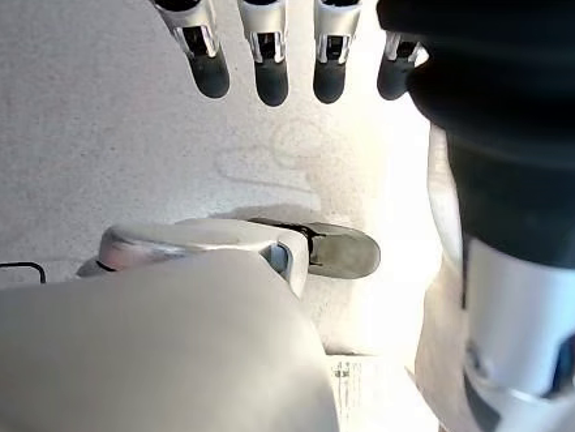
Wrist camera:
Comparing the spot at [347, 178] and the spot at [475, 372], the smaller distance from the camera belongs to the spot at [475, 372].
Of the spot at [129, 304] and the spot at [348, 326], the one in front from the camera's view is the spot at [129, 304].
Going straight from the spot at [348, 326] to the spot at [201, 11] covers 55.2 centimetres.
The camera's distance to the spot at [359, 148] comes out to 63.0 centimetres.
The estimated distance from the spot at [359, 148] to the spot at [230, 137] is 20.0 centimetres.
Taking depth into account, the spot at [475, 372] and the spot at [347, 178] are 54.2 centimetres apart.
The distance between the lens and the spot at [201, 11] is 12.6 centimetres.
